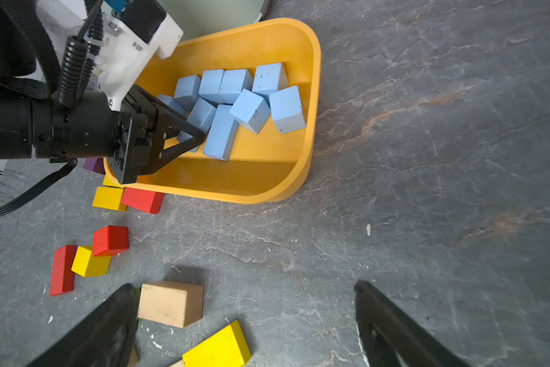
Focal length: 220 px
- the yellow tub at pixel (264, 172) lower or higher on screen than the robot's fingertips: Higher
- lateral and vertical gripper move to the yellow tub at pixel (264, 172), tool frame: Right 18mm; down 26mm
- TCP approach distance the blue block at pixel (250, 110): 172mm
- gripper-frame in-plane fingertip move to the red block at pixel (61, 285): Left 258mm; down 191mm
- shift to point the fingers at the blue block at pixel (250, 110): Right 4mm; up 31mm
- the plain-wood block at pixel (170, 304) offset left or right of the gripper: Left 73mm
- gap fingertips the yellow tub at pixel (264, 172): 153mm
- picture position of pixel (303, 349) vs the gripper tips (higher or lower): Lower
